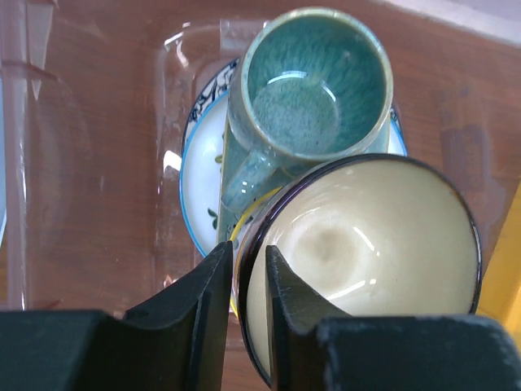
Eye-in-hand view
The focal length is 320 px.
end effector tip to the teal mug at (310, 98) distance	15 centimetres.
